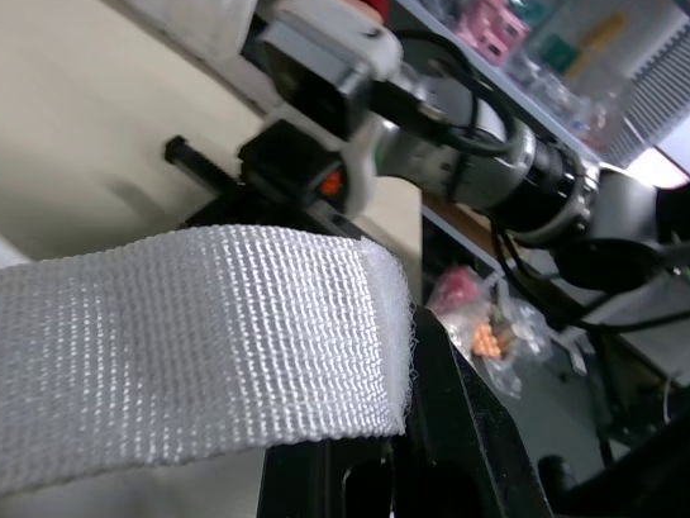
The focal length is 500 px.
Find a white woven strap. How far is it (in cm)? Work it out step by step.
Position in the image: (198, 343)
Opposite edges: (136, 241), (174, 462)
Size in the image = sqrt((174 - 136)^2 + (462 - 241)^2) = 224 px
Actual size ≈ 2.5 cm
Depth = focal length * actual size / size in the image = 500 * 2.5 / 224 = 5.6 cm
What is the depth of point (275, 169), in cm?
20.2
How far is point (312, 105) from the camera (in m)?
0.19
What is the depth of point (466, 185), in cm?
29.4
